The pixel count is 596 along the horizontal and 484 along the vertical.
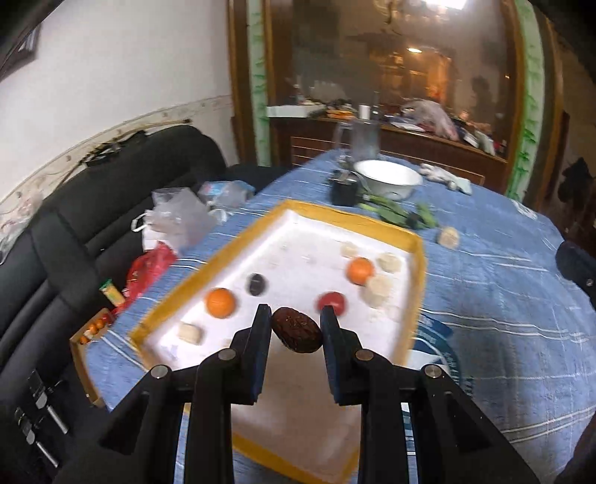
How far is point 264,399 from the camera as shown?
0.574 feet

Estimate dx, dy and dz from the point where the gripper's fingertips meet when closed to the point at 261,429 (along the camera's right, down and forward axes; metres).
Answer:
(-0.029, 0.118, 0.021)

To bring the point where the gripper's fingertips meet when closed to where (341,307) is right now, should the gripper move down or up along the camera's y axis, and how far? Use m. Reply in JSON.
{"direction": "down", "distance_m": 0.024}

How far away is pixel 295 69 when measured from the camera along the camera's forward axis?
101.7 centimetres

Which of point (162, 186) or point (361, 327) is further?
point (162, 186)

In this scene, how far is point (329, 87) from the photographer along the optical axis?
1.01 meters

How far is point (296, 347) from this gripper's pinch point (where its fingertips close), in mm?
28

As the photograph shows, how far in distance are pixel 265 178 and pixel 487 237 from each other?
995mm

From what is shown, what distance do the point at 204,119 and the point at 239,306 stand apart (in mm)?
1399

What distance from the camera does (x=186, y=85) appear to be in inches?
38.54

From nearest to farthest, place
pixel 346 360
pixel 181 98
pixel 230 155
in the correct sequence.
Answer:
pixel 346 360 → pixel 181 98 → pixel 230 155

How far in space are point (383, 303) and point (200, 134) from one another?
3.871ft

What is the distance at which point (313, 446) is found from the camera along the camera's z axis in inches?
5.48

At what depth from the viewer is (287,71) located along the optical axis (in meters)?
0.99

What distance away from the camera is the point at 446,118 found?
70.9 cm

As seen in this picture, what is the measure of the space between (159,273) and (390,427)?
0.64m

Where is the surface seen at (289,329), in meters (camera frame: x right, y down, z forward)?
(-0.003, 0.038, 0.109)

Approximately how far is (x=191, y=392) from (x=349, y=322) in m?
0.20

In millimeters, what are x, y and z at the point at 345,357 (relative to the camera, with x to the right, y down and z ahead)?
(18, 39, 76)

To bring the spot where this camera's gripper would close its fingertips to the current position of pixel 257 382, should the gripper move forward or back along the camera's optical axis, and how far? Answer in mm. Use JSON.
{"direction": "back", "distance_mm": 61}

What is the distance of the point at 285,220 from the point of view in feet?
1.24

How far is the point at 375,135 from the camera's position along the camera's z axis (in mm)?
499

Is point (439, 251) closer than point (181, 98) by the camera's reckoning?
Yes

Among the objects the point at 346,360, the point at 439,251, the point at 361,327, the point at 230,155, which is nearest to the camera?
the point at 346,360

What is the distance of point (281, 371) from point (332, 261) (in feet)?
0.55

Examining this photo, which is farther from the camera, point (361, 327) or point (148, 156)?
point (148, 156)

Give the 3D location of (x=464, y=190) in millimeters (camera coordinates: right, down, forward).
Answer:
(473, -172, 500)
